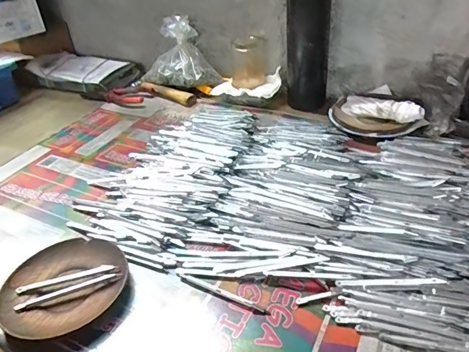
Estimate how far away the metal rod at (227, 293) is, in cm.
36.2
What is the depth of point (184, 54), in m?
0.685
